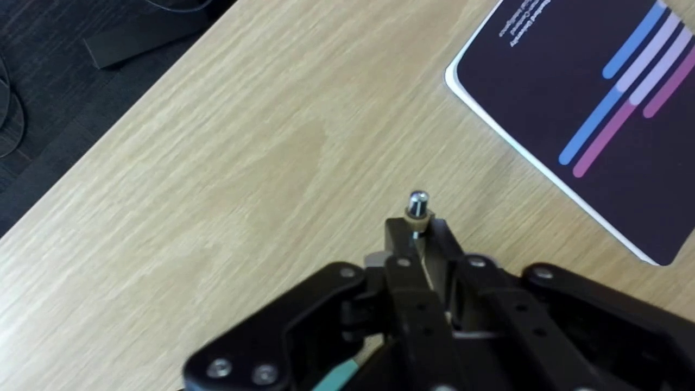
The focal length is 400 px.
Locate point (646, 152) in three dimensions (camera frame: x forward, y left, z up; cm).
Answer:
(28.0, -21.0, 3.2)

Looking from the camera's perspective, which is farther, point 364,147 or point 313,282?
point 364,147

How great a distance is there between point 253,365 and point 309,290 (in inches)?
1.17

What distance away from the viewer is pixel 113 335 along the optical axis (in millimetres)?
248

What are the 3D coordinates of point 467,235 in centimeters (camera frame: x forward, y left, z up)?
(27.3, -8.3, -2.6)

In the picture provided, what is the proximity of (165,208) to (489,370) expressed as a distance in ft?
0.70

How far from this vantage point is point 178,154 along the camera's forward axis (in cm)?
24.0

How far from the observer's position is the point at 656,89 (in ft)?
0.90

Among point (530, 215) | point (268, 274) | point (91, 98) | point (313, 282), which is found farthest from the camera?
point (91, 98)

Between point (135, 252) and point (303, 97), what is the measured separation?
14.0cm

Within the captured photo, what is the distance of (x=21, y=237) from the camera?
233 mm

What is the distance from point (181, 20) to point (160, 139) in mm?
899

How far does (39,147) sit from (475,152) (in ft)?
3.66

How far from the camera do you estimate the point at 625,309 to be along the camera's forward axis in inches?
4.08

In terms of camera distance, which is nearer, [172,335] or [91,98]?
[172,335]

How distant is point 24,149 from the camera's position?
980 mm

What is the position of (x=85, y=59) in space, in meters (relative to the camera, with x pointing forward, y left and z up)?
(0.975, 0.640, 0.338)

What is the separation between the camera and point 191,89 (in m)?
0.24

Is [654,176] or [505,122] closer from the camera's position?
[505,122]

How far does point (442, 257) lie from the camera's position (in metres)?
0.14

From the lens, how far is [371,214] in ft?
0.86

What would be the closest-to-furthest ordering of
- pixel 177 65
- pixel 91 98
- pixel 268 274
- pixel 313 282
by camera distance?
pixel 313 282 → pixel 177 65 → pixel 268 274 → pixel 91 98

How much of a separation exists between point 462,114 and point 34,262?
10.96 inches
